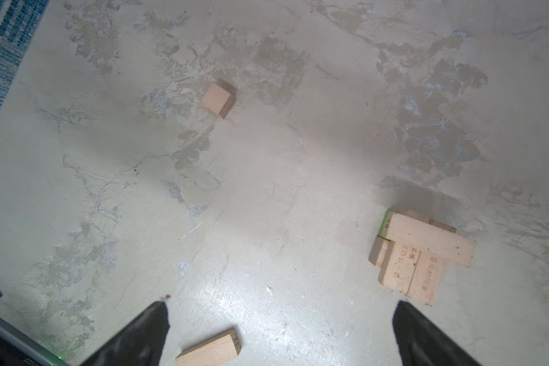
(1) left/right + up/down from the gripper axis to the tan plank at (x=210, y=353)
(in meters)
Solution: 0.081 meters left / 0.200 meters down
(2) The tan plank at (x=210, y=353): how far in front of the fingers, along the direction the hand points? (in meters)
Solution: about 0.100 meters
